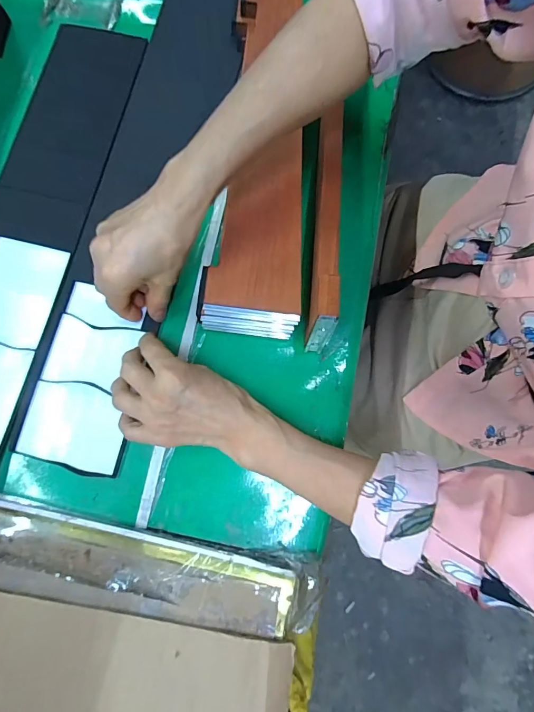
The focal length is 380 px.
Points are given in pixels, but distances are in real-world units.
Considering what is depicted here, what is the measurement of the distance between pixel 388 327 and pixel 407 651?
0.882 m

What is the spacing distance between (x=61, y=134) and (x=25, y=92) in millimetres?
84

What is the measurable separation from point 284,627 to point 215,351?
23.2cm

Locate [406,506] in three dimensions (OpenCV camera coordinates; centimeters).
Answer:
(9.1, 9.8, 25.5)

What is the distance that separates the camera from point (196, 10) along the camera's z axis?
1.292 feet

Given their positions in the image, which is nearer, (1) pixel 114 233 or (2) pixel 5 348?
(1) pixel 114 233

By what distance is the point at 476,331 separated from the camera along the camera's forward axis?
0.370 m

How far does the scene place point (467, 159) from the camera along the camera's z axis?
117.1cm

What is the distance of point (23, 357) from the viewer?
33.5 cm

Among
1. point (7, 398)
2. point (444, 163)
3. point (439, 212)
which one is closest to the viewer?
point (7, 398)

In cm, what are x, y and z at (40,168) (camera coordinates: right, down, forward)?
(-22.5, -18.7, 36.4)

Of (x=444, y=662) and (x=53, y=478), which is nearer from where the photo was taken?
(x=53, y=478)

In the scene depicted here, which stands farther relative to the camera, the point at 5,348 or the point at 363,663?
the point at 363,663

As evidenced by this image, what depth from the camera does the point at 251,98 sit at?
244mm

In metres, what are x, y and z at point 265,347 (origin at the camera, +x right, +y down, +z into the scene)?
(-0.003, -0.010, 0.346)

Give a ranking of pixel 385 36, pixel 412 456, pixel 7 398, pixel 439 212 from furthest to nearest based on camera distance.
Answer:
pixel 439 212 > pixel 7 398 > pixel 412 456 > pixel 385 36

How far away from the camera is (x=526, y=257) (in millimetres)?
209

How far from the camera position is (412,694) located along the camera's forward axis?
3.006ft

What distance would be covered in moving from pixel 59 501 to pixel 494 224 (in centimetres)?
47.0

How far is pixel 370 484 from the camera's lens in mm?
261

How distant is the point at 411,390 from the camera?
0.445 metres

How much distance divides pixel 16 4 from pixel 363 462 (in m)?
0.611

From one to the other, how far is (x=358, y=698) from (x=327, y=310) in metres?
1.055
